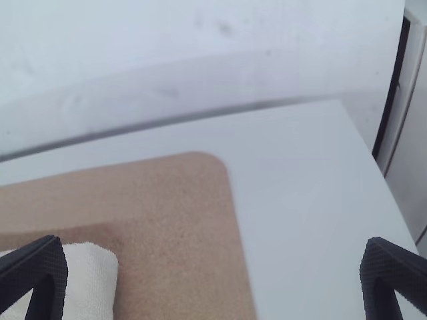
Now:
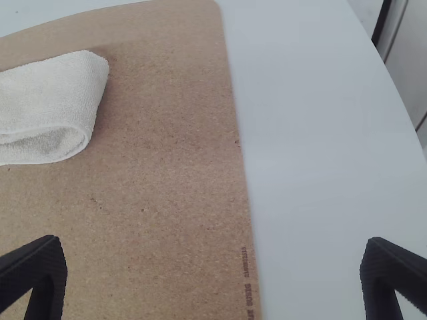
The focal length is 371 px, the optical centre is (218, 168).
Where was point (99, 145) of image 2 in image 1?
out of view
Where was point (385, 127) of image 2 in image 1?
hidden
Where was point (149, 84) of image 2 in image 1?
[161, 277]
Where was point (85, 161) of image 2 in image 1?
out of view
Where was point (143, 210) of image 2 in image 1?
out of view
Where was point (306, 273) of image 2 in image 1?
out of view
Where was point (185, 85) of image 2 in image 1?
[200, 278]
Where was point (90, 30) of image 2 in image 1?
[89, 198]
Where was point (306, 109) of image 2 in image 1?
[325, 294]
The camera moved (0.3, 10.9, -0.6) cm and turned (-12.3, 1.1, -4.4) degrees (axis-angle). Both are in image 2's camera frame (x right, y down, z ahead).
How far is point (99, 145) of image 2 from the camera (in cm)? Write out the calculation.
In image 1: out of view, so can't triangulate
Depth ≈ 32.1 cm
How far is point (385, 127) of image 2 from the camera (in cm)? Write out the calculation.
In image 1: hidden, so can't triangulate
Depth ≈ 32.1 cm
